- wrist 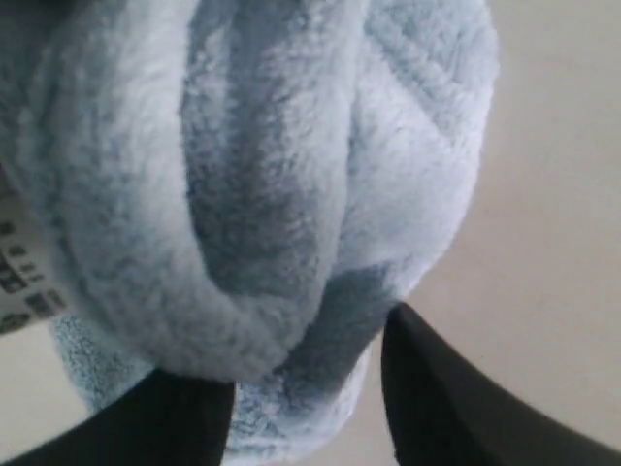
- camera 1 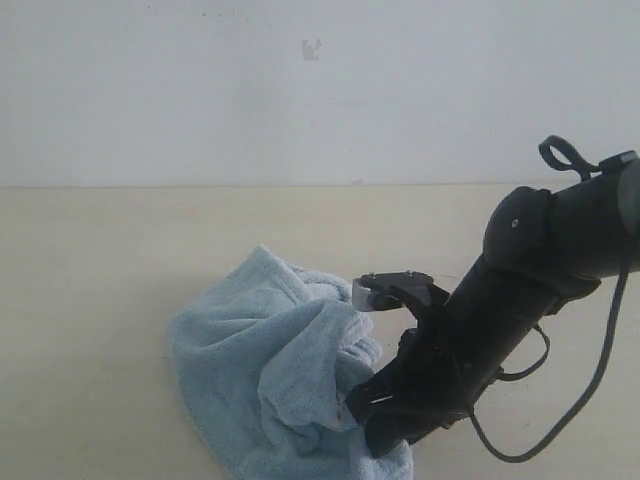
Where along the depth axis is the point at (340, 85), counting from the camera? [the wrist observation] 87mm
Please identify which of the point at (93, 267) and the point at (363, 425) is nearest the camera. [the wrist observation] The point at (93, 267)
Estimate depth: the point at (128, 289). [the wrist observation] 78mm
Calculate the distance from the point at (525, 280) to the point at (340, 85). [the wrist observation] 74mm
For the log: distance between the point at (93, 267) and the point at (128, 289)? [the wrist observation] 7mm
